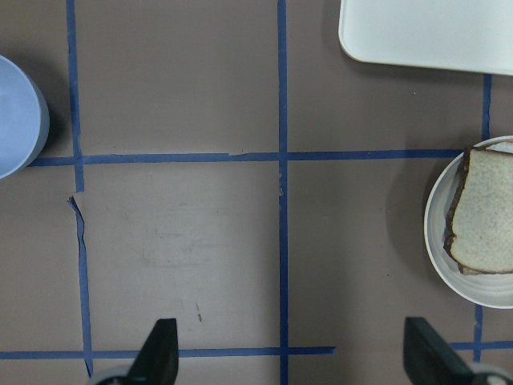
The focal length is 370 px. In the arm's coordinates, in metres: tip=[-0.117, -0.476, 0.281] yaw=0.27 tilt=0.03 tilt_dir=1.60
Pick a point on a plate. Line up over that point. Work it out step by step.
Plate: pixel (490, 290)
Going straight down, the gripper lands at: (267, 223)
Error right in the picture ≈ 0.271 m
Error up in the picture ≈ -0.084 m
Picture right, in the arm's axes = (cos(yaw), sin(yaw)) = (cos(0.27), sin(0.27)) = (0.964, 0.267)
Picture up, in the arm's axes = (-sin(yaw), cos(yaw)) = (-0.267, 0.964)
Move = error right · picture right + error up · picture up = 0.271 · (0.964, 0.267) + (-0.084) · (-0.267, 0.964) = (0.284, -0.009) m
Target = tip + move = (-0.117, -0.476) + (0.284, -0.009) = (0.167, -0.485) m
Distance to move = √(0.284² + (-0.009)²) = 0.284 m
Lined up to begin with (within 0.02 m)? 0.284 ≥ 0.02, so no
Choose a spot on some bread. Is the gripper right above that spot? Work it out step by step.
Bread: pixel (479, 216)
Going straight down, the gripper lands at: (267, 223)
Error right in the picture ≈ 0.239 m
Error up in the picture ≈ 0.011 m
Picture right, in the arm's axes = (cos(yaw), sin(yaw)) = (cos(0.27), sin(0.27)) = (0.964, 0.267)
Picture up, in the arm's axes = (-sin(yaw), cos(yaw)) = (-0.267, 0.964)
Move = error right · picture right + error up · picture up = 0.239 · (0.964, 0.267) + 0.011 · (-0.267, 0.964) = (0.227, 0.074) m
Target = tip + move = (-0.117, -0.476) + (0.227, 0.074) = (0.110, -0.402) m
Distance to move = √(0.227² + 0.074²) = 0.239 m
Lined up (within 0.02 m)? 0.239 ≥ 0.02, so no
